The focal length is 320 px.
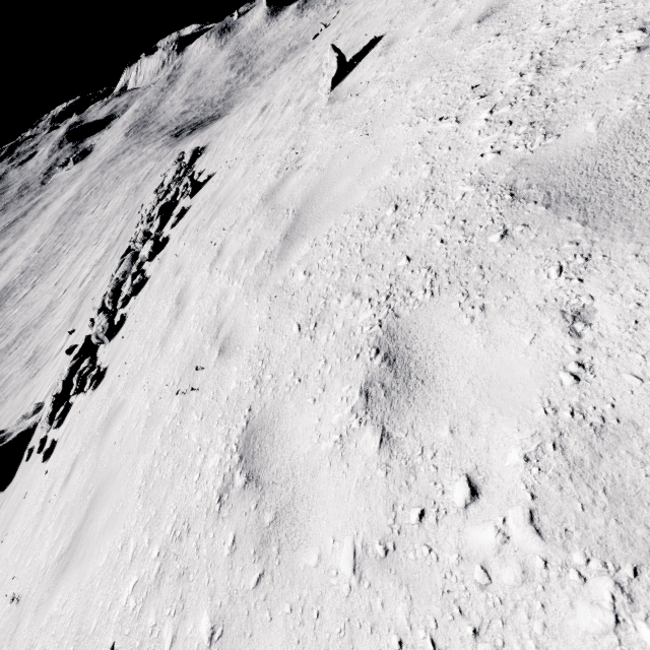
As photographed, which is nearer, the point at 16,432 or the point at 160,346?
the point at 160,346

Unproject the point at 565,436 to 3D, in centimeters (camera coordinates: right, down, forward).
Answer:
(77, 36, 104)

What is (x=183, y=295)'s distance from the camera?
5477 mm

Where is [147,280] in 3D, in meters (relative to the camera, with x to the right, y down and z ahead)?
(-4.87, -1.21, 8.92)

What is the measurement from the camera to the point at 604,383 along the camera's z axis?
3.43ft

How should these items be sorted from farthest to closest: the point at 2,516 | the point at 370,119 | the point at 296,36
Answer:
the point at 296,36 > the point at 2,516 > the point at 370,119

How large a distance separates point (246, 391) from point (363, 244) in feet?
4.79

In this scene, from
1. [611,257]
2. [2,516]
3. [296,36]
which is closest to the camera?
[611,257]

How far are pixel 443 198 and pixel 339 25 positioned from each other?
14798 millimetres

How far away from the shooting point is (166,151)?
34438mm

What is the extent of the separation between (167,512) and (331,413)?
179 centimetres

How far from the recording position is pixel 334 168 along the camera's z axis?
3768mm

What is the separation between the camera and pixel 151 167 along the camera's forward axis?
33.2 meters

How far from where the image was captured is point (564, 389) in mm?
1110

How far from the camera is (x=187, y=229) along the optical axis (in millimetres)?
8305

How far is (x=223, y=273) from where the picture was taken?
4.44 m

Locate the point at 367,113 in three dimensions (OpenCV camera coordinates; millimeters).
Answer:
(526, -2644, 4059)

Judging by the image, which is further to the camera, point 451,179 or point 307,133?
point 307,133

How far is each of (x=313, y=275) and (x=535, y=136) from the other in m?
1.69

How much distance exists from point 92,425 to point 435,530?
650 centimetres

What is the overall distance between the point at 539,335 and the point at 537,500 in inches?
23.1

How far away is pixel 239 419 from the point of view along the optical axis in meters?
2.45

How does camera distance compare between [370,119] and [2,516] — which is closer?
[370,119]
